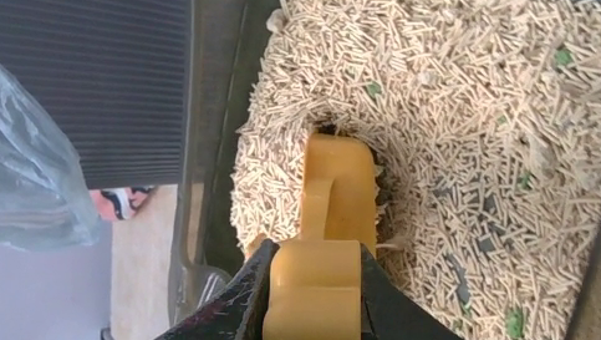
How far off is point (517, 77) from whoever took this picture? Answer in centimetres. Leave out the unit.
19.0
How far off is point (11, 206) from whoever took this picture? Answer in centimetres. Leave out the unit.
31.8
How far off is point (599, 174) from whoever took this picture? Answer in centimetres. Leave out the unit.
16.4
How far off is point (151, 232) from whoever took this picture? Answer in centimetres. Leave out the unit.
64.5
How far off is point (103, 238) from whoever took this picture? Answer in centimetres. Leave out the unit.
87.6
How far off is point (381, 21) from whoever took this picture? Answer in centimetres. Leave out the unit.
23.9
